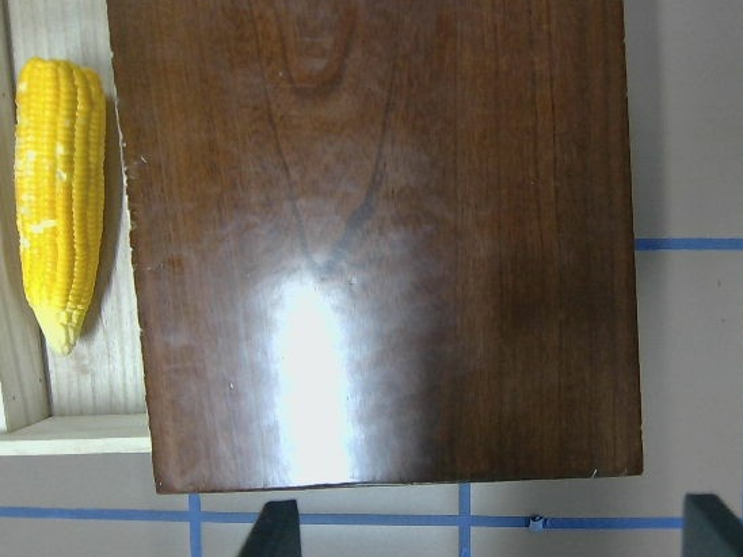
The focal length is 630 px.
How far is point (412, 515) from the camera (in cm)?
54.9
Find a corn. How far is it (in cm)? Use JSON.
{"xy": [58, 96], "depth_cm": 36.9}
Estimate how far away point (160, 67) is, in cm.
32.0
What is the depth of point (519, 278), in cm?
31.9
